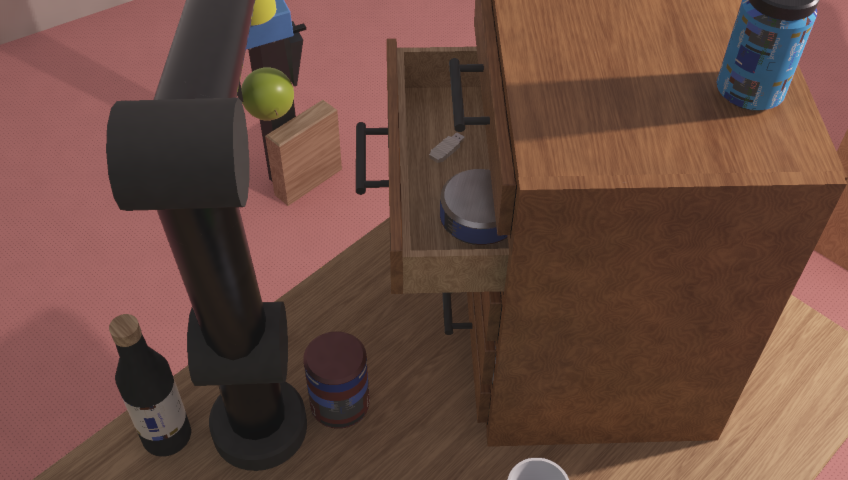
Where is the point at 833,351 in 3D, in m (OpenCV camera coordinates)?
(0.538, 0.147, 1.271)

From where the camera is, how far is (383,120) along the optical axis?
2.93 m

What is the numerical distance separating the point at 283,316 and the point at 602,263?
356 mm

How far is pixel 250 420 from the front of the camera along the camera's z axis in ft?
3.62

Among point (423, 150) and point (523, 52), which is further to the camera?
point (423, 150)

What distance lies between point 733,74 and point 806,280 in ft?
6.06

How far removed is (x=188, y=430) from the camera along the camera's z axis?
1.17 metres

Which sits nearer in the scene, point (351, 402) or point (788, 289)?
point (788, 289)

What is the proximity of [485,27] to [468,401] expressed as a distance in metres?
0.48

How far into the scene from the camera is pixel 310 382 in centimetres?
112.9

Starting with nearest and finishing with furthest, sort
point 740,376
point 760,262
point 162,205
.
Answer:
point 162,205 < point 760,262 < point 740,376

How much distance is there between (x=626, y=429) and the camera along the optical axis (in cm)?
115.6

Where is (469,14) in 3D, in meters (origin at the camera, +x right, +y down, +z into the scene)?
(0.154, -0.763, 3.270)

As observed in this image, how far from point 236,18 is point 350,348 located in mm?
409

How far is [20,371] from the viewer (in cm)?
234.5

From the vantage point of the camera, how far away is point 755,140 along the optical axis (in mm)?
869

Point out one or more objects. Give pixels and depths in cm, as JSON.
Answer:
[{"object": "USB stick", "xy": [446, 148], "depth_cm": 109.4}, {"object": "bottle", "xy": [148, 390], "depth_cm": 105.7}]

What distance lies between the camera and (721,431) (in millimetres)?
1169
